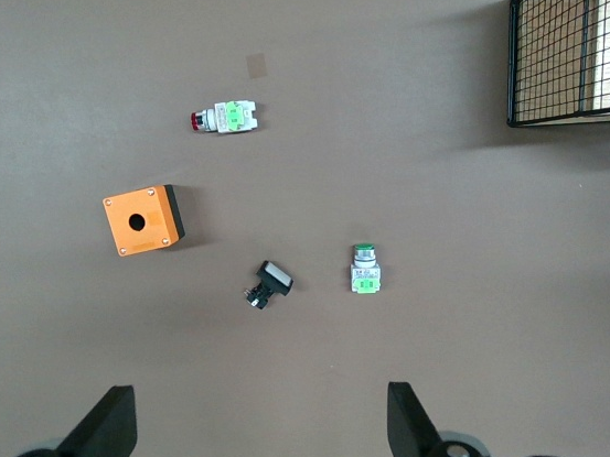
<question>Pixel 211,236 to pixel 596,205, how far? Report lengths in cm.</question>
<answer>roughly 52 cm</answer>
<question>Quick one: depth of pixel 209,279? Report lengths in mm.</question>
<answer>Its depth is about 605 mm.</answer>
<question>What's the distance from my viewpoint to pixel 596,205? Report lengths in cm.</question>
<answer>It's roughly 58 cm from the lens.</answer>
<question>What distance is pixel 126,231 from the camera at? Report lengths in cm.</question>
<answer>Its depth is about 53 cm.</answer>
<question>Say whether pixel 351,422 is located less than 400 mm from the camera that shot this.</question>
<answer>No</answer>
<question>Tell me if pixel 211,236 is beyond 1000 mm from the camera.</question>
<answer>No</answer>
